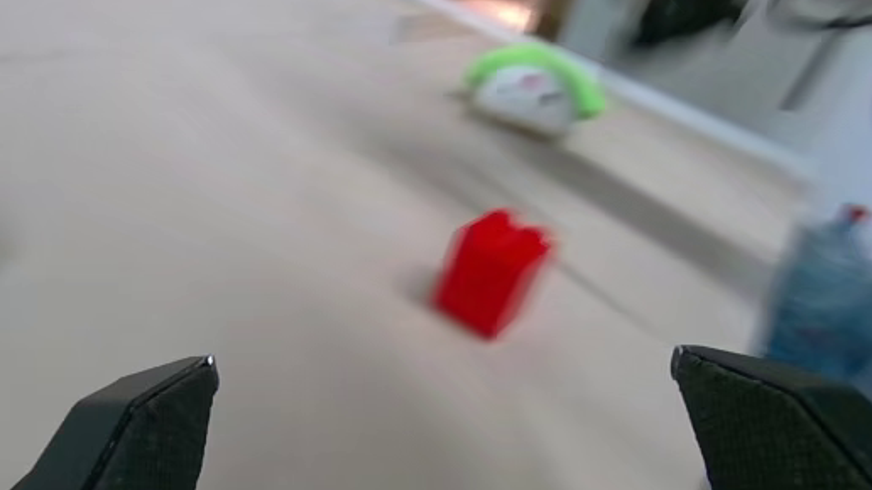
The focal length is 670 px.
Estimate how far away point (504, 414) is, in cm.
23.6
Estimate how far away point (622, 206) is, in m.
0.423
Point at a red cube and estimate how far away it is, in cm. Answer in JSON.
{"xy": [499, 254], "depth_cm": 24.9}
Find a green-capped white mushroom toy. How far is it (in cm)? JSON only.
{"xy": [529, 87], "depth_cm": 44.3}
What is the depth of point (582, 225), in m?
0.384
